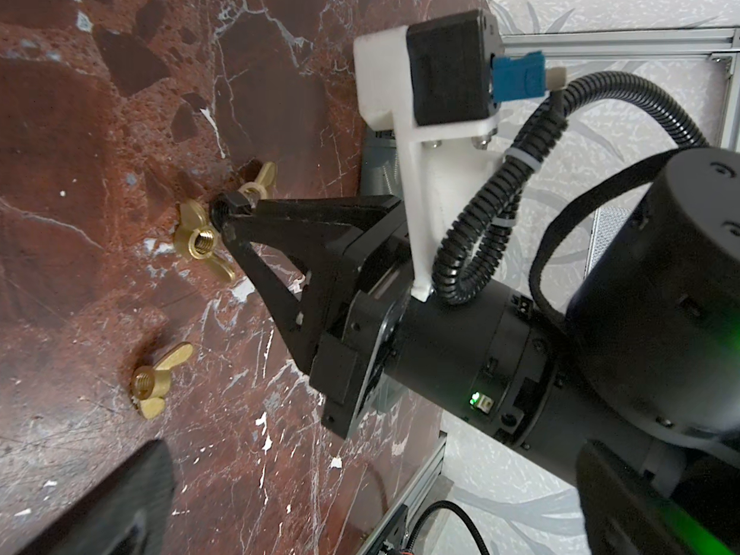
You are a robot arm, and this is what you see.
Compute the distance along the gripper's forward axis from the finger tips to the brass wing nut at x=152, y=376.
a: 11.8 centimetres b: 17.8 centimetres c: 26.6 centimetres d: 7.9 centimetres
d: 7.9 centimetres
Does the brass wing nut at x=152, y=376 lie left or right of the jaws?
a: right b: left
b: left
